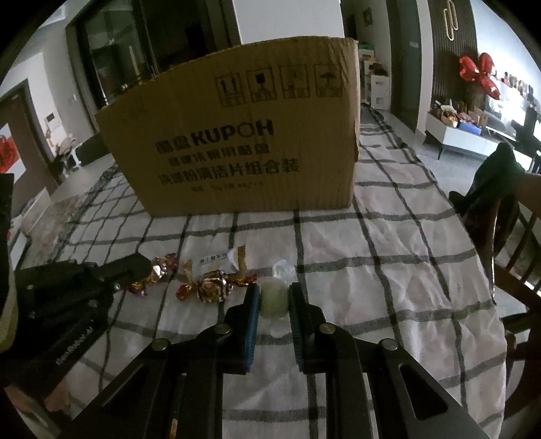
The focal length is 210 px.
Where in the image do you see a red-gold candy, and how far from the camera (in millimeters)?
[213,287], 140 millimeters

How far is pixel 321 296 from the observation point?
5.53 inches

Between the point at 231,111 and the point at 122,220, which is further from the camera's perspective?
the point at 122,220

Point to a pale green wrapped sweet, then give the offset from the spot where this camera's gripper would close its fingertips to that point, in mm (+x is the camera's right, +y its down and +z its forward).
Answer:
[273, 299], offset (-1, 1, -16)

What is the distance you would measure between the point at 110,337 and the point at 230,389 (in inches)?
4.97

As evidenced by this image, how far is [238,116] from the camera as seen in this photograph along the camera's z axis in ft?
0.425

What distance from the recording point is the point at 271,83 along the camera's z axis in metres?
0.109

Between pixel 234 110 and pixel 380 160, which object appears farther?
pixel 380 160

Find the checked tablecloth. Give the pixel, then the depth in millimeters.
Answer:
(389,257), 150 millimeters

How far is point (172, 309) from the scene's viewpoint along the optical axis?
14.8 cm

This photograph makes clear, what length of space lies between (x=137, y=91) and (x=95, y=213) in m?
0.302

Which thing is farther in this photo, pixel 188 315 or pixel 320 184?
pixel 320 184

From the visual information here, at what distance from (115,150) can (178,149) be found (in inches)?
3.09

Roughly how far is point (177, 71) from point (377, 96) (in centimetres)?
351.8

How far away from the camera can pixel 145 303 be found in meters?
0.153

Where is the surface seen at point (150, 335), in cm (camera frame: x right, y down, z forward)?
(-9.9, 8.3, 13.2)

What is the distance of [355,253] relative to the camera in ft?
0.523

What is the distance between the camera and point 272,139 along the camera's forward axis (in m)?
0.143

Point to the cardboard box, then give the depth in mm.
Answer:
(237, 142), 147 mm

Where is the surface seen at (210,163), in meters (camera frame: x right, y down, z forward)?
(-0.053, -0.058, 0.164)

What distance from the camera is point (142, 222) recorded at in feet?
0.768
